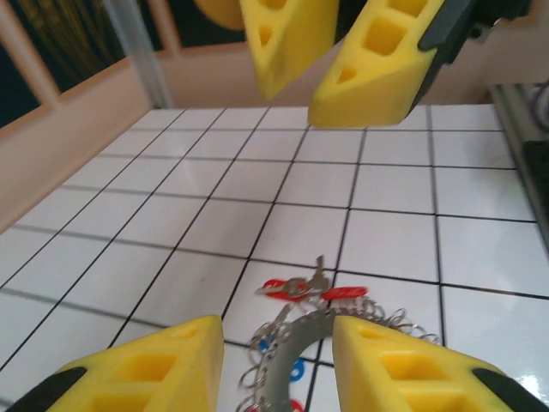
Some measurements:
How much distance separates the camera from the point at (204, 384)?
7.4 centimetres.

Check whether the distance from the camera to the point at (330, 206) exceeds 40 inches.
No.

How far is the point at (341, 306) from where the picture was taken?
32.2 centimetres.

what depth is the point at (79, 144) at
66.7 centimetres.

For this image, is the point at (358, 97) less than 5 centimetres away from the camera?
No.

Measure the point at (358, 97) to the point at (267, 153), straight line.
46.1 centimetres.

